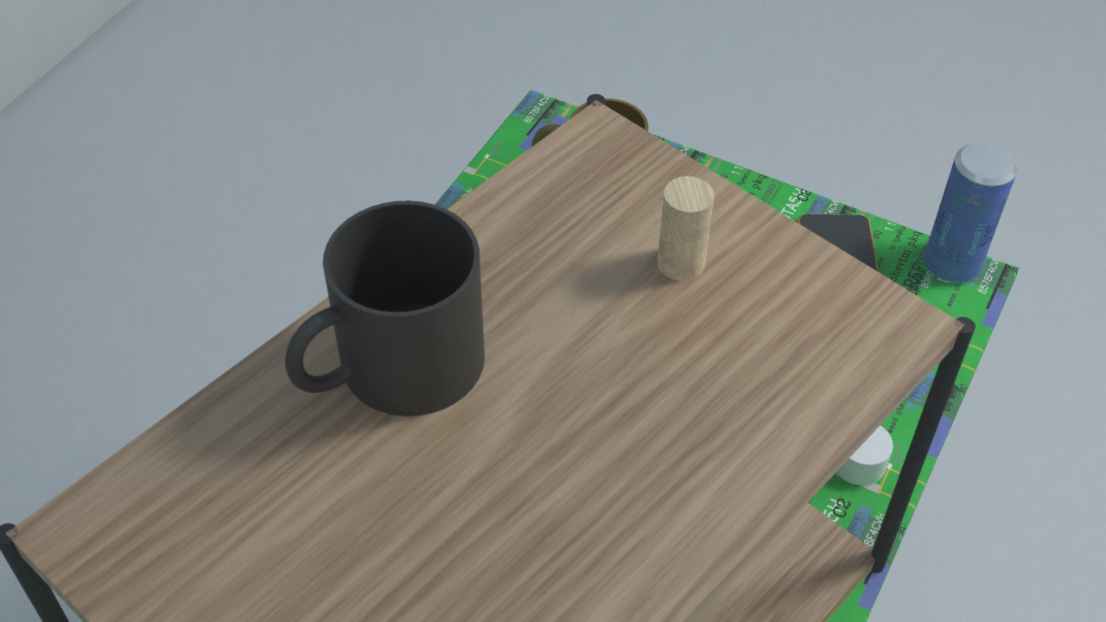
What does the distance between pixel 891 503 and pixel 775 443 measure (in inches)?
9.92

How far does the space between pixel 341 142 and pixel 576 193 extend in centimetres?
177.7

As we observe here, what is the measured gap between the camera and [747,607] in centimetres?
103.8

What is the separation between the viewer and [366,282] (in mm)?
827

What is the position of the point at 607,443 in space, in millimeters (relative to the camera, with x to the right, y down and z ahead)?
(32, 76, 796)

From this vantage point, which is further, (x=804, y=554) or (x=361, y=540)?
(x=804, y=554)

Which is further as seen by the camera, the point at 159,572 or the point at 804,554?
the point at 804,554

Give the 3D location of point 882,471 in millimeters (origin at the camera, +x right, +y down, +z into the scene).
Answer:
(268, 131, 1124)

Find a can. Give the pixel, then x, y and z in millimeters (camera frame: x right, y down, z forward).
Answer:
(969, 212), at (362, -86, 1198)

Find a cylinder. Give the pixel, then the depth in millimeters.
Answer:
(684,227), 839 millimeters

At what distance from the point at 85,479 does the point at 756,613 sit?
1.662 feet

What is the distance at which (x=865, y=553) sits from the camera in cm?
106.9

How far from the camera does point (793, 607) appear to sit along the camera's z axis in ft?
3.408

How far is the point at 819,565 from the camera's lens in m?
1.062

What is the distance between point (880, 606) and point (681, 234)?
4.342 ft

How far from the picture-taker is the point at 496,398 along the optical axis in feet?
2.676

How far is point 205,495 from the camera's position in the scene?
771mm

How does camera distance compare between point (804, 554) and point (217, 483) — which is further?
point (804, 554)

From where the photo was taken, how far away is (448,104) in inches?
106.67
